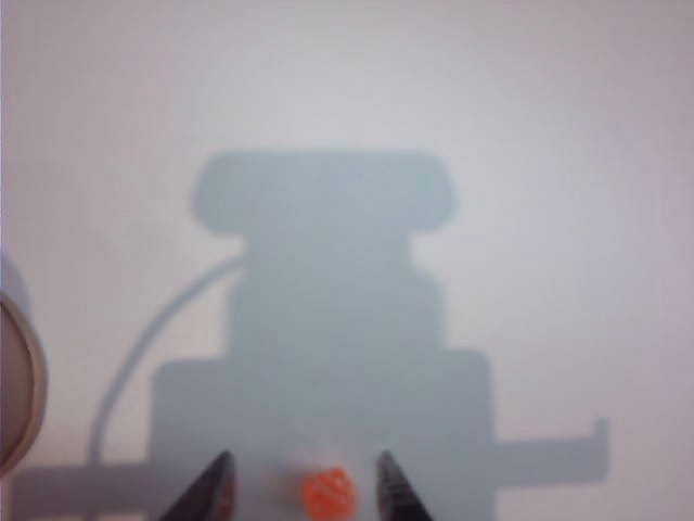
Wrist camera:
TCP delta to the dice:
0 centimeters to the right, 6 centimeters down, 3 centimeters forward
